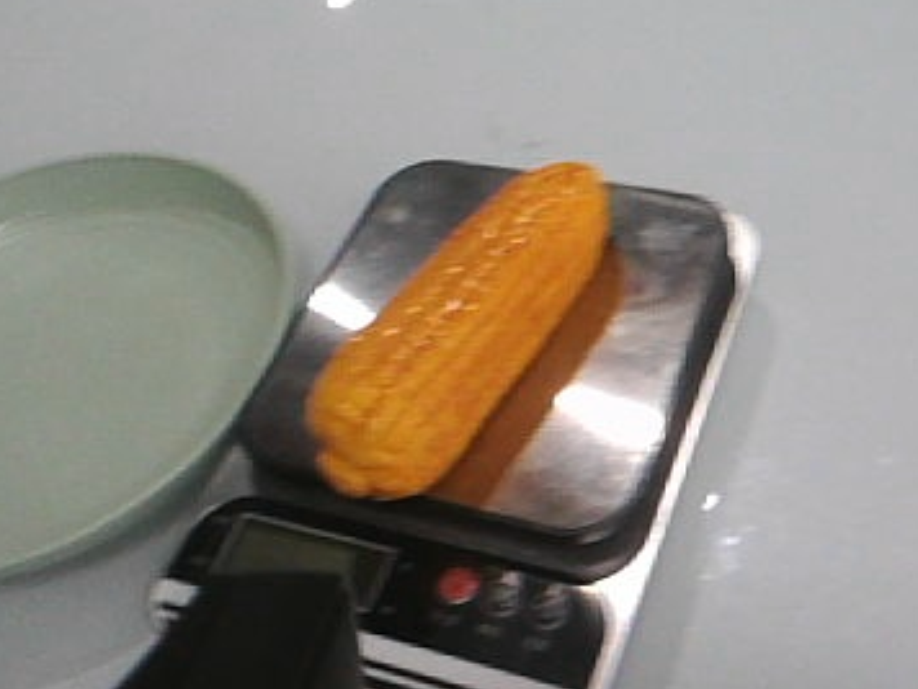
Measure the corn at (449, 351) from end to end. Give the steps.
True size ~ 12.7 cm
Edges: (326, 479), (605, 192)
Size in the image = sqrt((605 - 326)**2 + (479 - 192)**2) = 400 px
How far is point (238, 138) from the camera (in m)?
0.567
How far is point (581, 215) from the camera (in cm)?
40.4
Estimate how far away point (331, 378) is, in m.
0.364
